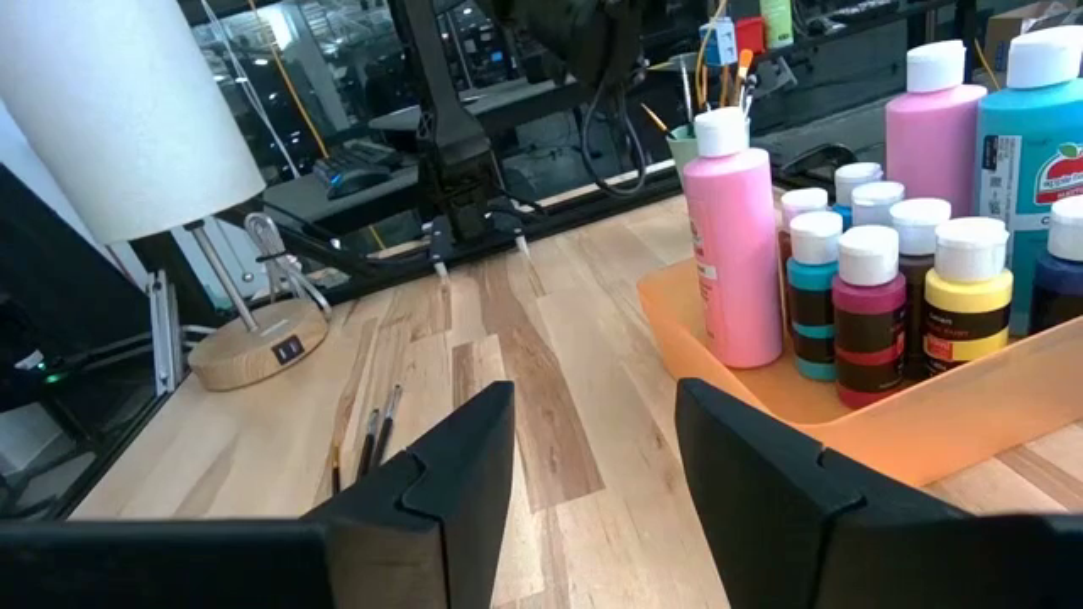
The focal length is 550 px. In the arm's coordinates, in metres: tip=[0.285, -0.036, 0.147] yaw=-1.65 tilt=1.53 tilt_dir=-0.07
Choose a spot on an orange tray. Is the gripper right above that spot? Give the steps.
Orange tray: at (1002, 400)
Where the gripper would land: below the picture
Offset right in the picture ≈ 0.159 m
Offset up in the picture ≈ 0.109 m
Picture right, in the arm's axes = (cos(yaw), sin(yaw)) = (cos(-1.65), sin(-1.65)) = (-0.079, -0.997)
Picture up, in the arm's axes = (-sin(yaw), cos(yaw)) = (0.997, -0.079)
Move = offset right × picture right + offset up × picture up = 0.159 × (-0.079, -0.997) + 0.109 × (0.997, -0.079) = (0.096, -0.167) m
New position = tip + move = (0.285, -0.036) + (0.096, -0.167) = (0.381, -0.203) m
Distance to move = √(0.096² + (-0.167)²) = 0.193 m
Lined up (within 0.02 m)? 0.193 ≥ 0.02, so no
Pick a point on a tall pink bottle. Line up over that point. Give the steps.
Tall pink bottle: at (728, 176)
Where the gripper would land: below the picture
Offset right in the picture ≈ 0.085 m
Offset up in the picture ≈ 0.215 m
Picture right, in the arm's axes = (cos(yaw), sin(yaw)) = (cos(-1.65), sin(-1.65)) = (-0.079, -0.997)
Picture up, in the arm's axes = (-sin(yaw), cos(yaw)) = (0.997, -0.079)
Move = offset right × picture right + offset up × picture up = 0.085 × (-0.079, -0.997) + 0.215 × (0.997, -0.079) = (0.208, -0.102) m
New position = tip + move = (0.285, -0.036) + (0.208, -0.102) = (0.493, -0.138) m
Distance to move = √(0.208² + (-0.102)²) = 0.232 m
Lined up already (within 0.02 m)? 0.232 ≥ 0.02, so no
